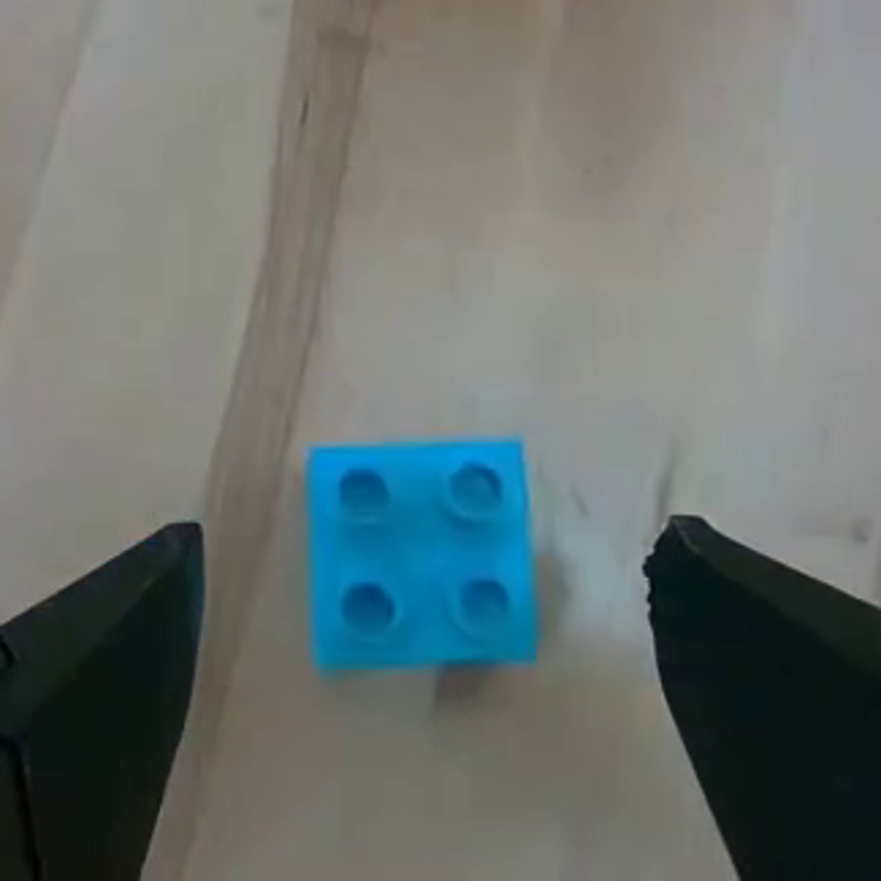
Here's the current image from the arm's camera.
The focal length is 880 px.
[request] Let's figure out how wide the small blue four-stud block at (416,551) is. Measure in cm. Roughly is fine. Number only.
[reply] 3
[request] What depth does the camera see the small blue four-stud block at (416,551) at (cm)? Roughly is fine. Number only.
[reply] 13
